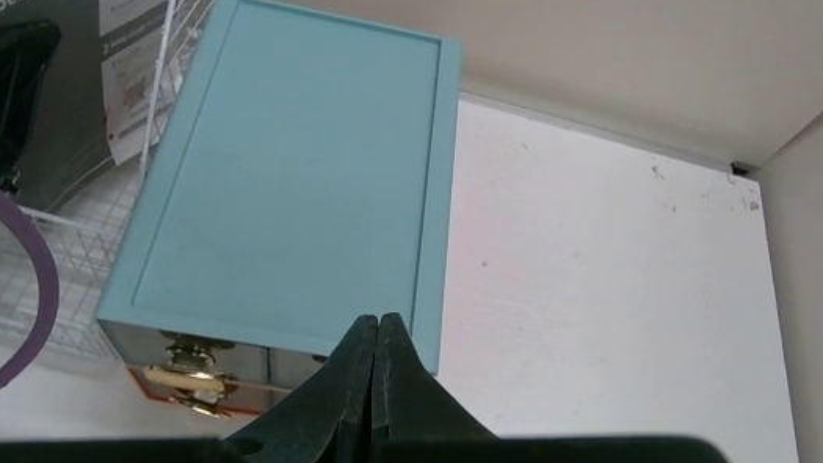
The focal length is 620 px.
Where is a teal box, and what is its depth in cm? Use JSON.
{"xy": [290, 215], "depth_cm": 32.6}
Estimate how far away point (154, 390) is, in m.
0.386
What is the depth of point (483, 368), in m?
0.461
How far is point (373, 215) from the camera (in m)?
0.334
